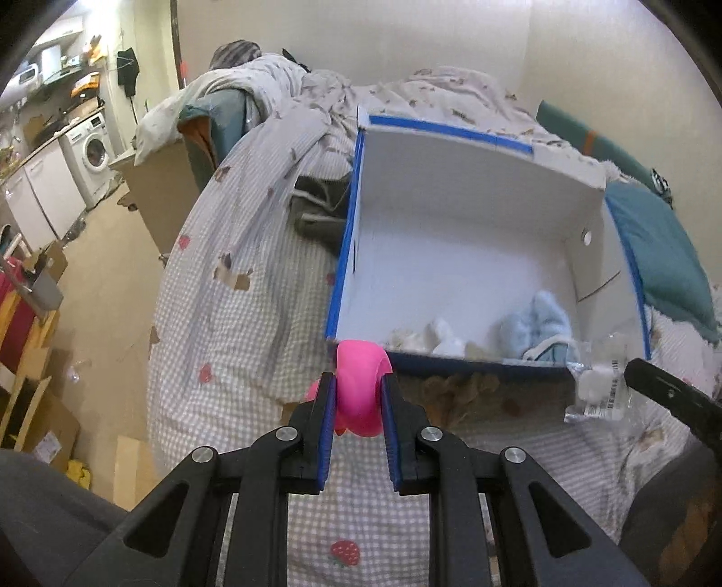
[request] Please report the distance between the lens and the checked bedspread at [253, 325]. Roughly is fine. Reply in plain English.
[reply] The checked bedspread at [253, 325] has a depth from the camera of 30cm.
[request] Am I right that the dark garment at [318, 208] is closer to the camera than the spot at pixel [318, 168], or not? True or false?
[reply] True
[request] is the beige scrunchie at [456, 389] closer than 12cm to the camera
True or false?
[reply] False
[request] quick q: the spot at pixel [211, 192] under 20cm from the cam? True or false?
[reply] False
